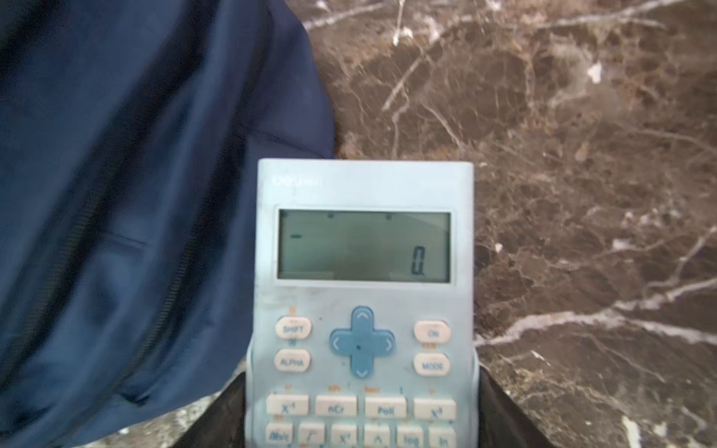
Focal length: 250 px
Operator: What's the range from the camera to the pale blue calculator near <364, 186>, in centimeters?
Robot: 8.6 centimeters
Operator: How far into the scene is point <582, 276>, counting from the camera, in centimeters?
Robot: 14.8 centimeters
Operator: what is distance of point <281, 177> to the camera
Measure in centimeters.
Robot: 8.7 centimeters
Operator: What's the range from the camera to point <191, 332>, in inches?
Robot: 4.7 inches
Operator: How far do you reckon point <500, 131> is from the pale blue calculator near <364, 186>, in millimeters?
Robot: 127 millimeters
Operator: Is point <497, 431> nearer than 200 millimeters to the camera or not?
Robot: yes
